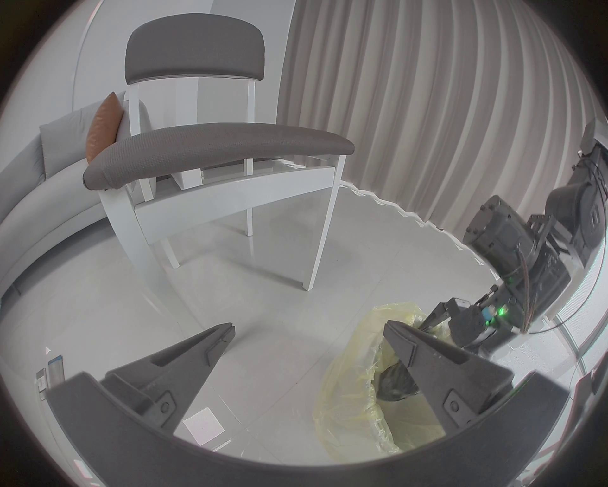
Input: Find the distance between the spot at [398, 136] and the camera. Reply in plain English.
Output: The camera is 92.1 cm from the spot at [398, 136].
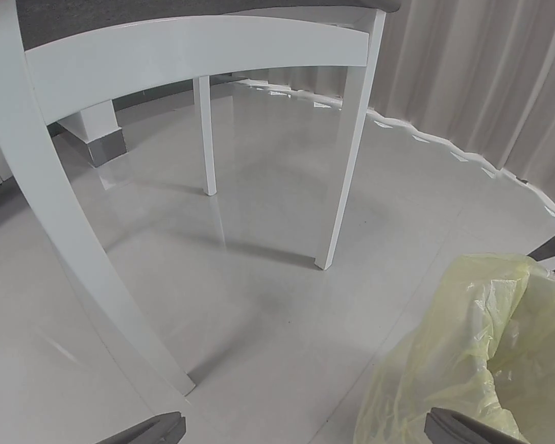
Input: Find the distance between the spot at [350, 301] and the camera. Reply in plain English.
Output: The camera is 43.0 cm from the spot at [350, 301].
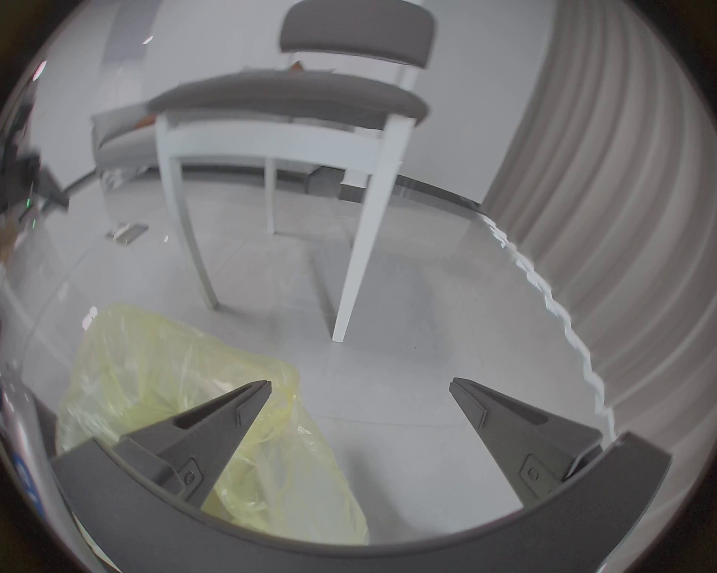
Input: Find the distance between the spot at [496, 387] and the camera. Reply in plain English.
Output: The camera is 33.1 cm from the spot at [496, 387].
